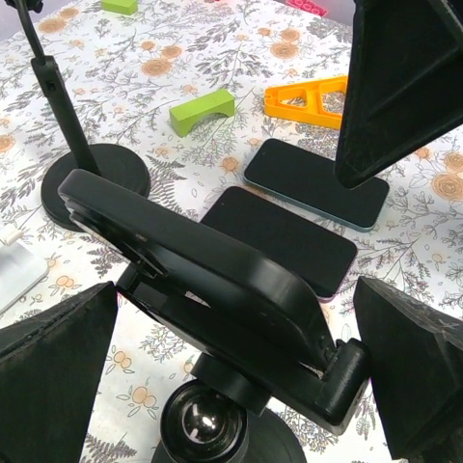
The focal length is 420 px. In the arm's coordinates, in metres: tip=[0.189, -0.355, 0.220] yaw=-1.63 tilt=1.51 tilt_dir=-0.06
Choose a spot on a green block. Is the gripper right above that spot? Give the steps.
Green block: pixel (189, 113)
Where the gripper would land: (239, 420)
Error right in the image ≈ -0.060 m
Error up in the image ≈ 0.323 m
Image right, in the arm's axes = (cos(yaw), sin(yaw)) = (cos(-1.63), sin(-1.63)) = (-0.059, -0.998)
Image up, in the arm's axes = (-sin(yaw), cos(yaw)) = (0.998, -0.059)
Move = error right × image right + error up × image up = -0.060 × (-0.059, -0.998) + 0.323 × (0.998, -0.059) = (0.326, 0.041) m
Goal = tip + move = (0.189, -0.355) + (0.326, 0.041) = (0.515, -0.314) m
Length of the move = √(0.326² + 0.041²) = 0.329 m
Lined up (within 0.02 m)? 0.329 ≥ 0.02, so no
